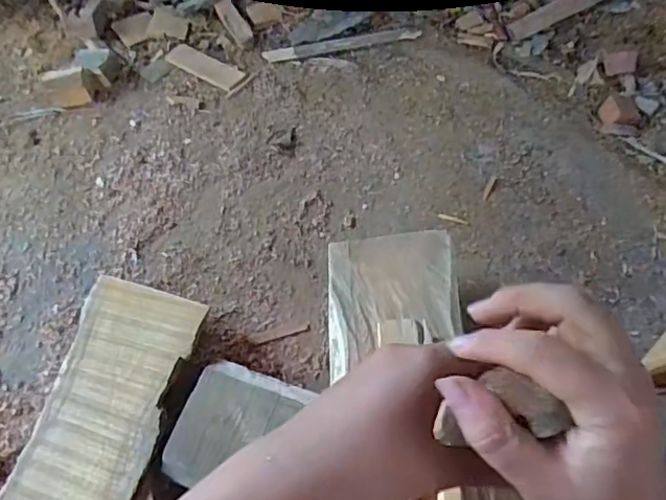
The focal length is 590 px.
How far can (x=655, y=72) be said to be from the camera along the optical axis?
90.1 centimetres

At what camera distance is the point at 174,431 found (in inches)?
22.89

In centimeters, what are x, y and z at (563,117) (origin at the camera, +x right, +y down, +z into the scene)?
(33.5, -19.3, 85.4)

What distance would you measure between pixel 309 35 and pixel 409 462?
860 millimetres

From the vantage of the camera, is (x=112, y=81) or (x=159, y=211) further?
(x=112, y=81)

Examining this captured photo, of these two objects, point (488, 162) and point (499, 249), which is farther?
point (488, 162)

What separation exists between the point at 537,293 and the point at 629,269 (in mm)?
528

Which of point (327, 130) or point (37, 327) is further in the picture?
point (327, 130)

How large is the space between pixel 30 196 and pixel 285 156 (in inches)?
14.19

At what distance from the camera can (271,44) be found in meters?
0.976

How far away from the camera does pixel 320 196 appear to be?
2.607 ft

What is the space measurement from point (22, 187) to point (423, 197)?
563 mm

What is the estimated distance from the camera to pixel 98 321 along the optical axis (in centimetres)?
65.9

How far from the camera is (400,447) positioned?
0.254m

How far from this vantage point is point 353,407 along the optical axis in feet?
0.844

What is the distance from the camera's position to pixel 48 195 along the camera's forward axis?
81.7 cm

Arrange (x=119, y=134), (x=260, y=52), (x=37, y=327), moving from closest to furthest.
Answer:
(x=37, y=327)
(x=119, y=134)
(x=260, y=52)

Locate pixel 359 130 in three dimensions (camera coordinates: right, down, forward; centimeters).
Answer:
(3.8, -17.5, 85.8)

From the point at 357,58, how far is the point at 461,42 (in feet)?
0.578

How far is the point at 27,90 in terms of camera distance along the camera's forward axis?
0.956 m

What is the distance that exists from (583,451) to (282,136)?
69.9 centimetres

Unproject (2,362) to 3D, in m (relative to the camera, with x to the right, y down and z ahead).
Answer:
(-0.386, 0.131, 0.685)

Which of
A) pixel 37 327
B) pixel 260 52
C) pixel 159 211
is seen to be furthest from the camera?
pixel 260 52
